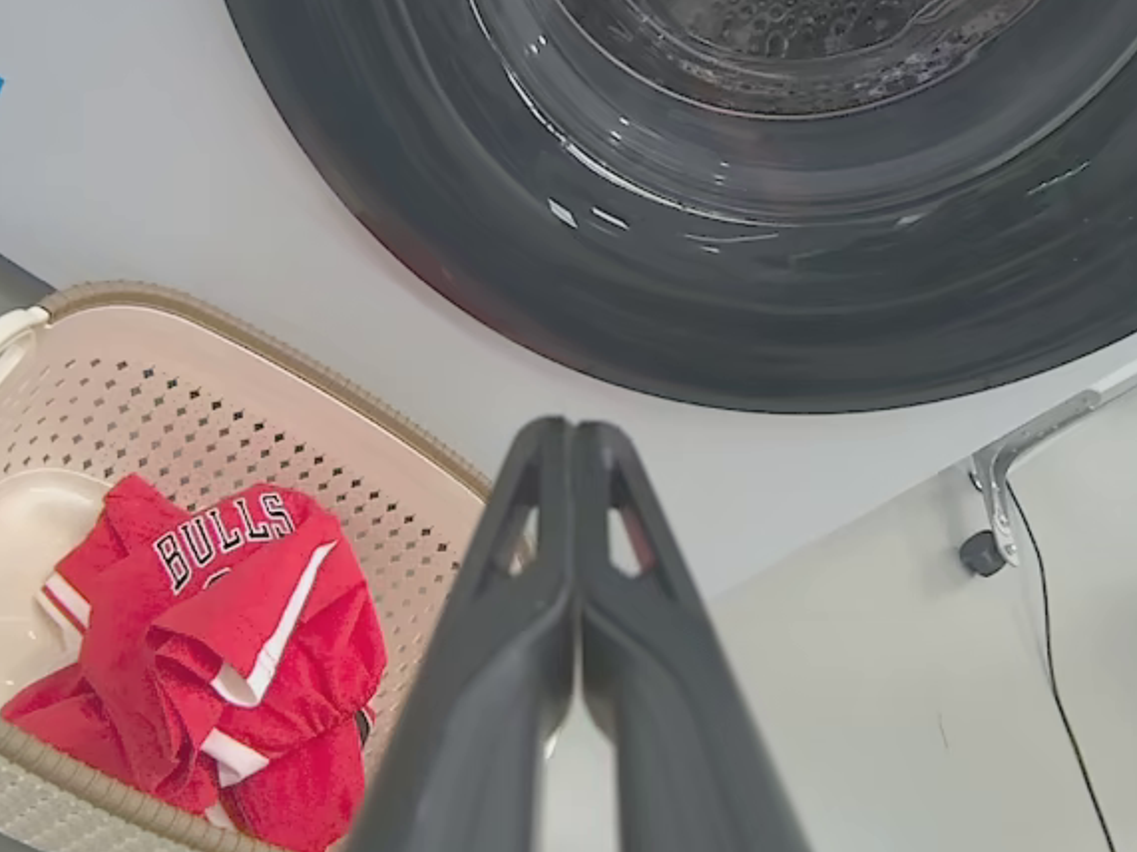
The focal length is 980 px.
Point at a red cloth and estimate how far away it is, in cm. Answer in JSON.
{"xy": [206, 701], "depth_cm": 35.6}
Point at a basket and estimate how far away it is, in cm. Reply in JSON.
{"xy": [108, 383], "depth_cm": 44.4}
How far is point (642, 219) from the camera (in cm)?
41.9
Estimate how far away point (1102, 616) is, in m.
1.35
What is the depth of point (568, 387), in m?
0.51
